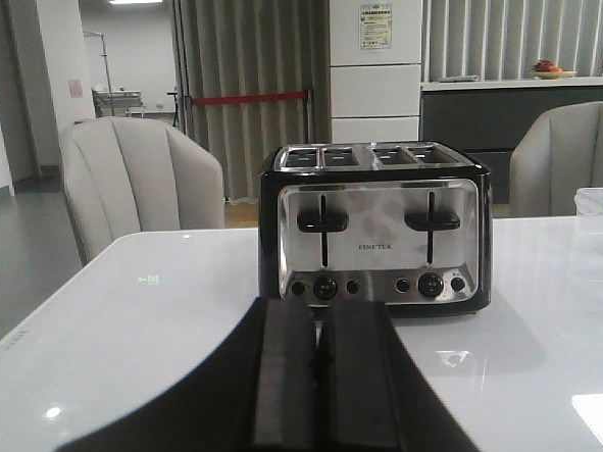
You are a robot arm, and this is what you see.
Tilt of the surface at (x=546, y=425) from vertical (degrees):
90°
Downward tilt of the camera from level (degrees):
17°
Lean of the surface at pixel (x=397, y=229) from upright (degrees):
1°
